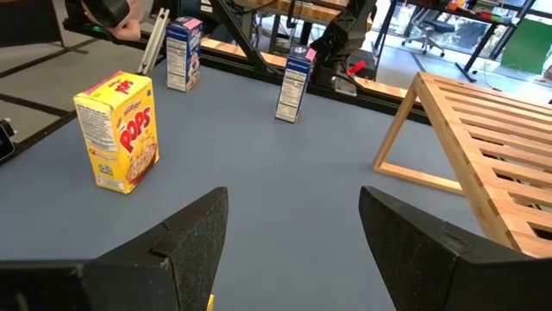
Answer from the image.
the yellow box at 116,107 real width ... 7.9 centimetres
nearer to lens (the yellow box at 116,107 / the blue box at 183,34) ... the yellow box
true length of the yellow box at 116,107 ... 12.5 centimetres
est. distance the blue box at 183,34 to the yellow box at 116,107 ... 25.5 centimetres
